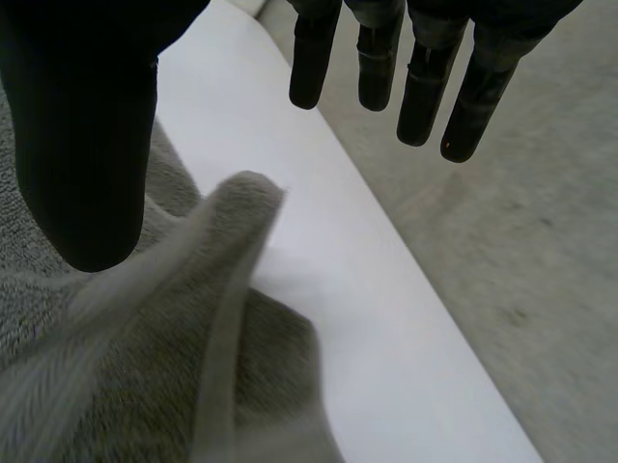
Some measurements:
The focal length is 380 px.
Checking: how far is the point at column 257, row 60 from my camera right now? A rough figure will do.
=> 66 cm
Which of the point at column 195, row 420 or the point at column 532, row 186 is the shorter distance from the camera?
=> The point at column 195, row 420
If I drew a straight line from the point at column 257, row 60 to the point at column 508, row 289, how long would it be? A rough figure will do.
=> 54 cm
